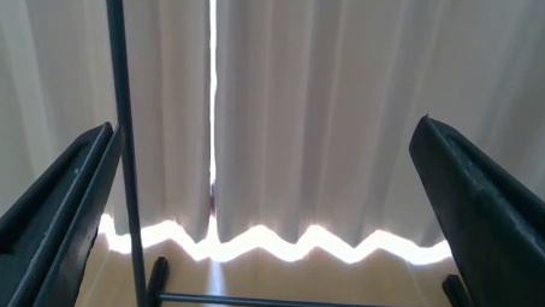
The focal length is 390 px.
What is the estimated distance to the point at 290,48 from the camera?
0.85 m

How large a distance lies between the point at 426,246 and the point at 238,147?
0.62 meters

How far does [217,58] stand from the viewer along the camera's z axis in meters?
0.85

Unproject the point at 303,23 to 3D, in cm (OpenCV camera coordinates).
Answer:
(6.2, -27.0, 81.9)

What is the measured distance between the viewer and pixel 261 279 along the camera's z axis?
1.05 meters

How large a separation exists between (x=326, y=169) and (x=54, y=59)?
27.50 inches

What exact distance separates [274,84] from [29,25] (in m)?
0.55

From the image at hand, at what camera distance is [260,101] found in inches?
35.94

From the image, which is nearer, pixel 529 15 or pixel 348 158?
pixel 529 15

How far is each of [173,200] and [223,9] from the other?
530 millimetres

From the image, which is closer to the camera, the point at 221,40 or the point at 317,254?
the point at 221,40

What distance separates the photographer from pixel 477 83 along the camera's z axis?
90.2 cm

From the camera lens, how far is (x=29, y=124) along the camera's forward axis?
947 mm

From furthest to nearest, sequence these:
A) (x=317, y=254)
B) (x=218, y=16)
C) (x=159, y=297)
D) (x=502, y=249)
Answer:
(x=317, y=254) > (x=159, y=297) > (x=218, y=16) > (x=502, y=249)

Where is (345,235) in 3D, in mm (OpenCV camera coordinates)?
(200, 228, 1115)

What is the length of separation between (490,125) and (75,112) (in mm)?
994

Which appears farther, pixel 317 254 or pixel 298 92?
pixel 317 254

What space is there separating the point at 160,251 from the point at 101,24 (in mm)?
621

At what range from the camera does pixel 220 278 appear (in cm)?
103.7

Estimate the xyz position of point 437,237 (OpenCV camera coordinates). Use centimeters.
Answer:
(45.7, 23.6, 114.0)

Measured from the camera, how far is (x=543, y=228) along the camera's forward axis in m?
0.15

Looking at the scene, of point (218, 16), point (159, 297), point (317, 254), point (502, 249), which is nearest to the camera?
point (502, 249)

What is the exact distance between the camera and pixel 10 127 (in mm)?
947
